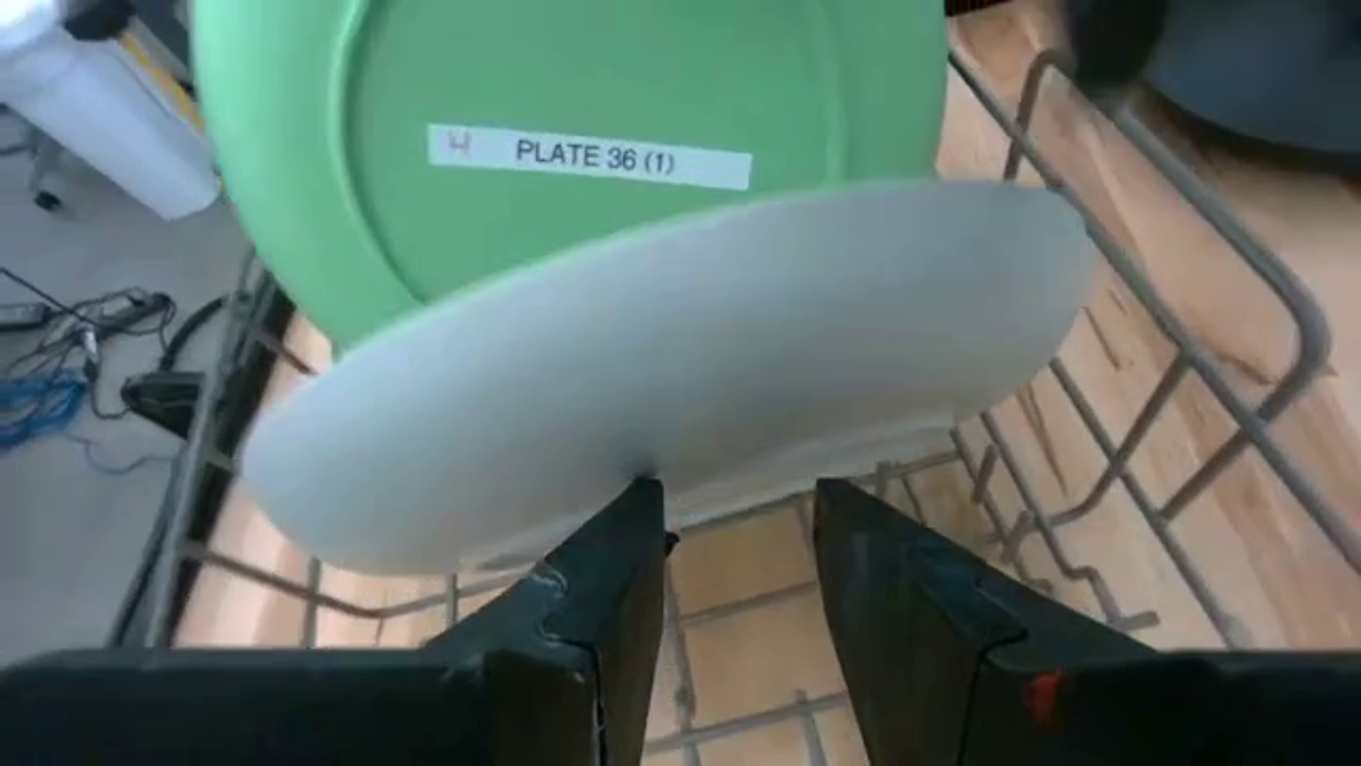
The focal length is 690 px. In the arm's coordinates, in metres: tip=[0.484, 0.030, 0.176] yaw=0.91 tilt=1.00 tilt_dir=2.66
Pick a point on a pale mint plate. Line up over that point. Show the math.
Pale mint plate: at (681, 350)
Going straight down, the gripper lands at: (851, 715)
Error right in the image ≈ -0.001 m
Error up in the image ≈ 0.007 m
Image right, in the arm's axes = (cos(yaw), sin(yaw)) = (cos(0.91), sin(0.91)) = (0.614, 0.790)
Image up, in the arm's axes = (-sin(yaw), cos(yaw)) = (-0.790, 0.614)
Move = error right × image right + error up × image up = -0.001 × (0.614, 0.790) + 0.007 × (-0.790, 0.614) = (-0.006, 0.004) m
Target = tip + move = (0.484, 0.030) + (-0.006, 0.004) = (0.478, 0.034) m
Length of the move = √((-0.006)² + 0.004²) = 0.007 m
Lined up before moving (within 0.02 m)? 0.007 < 0.02, so yes
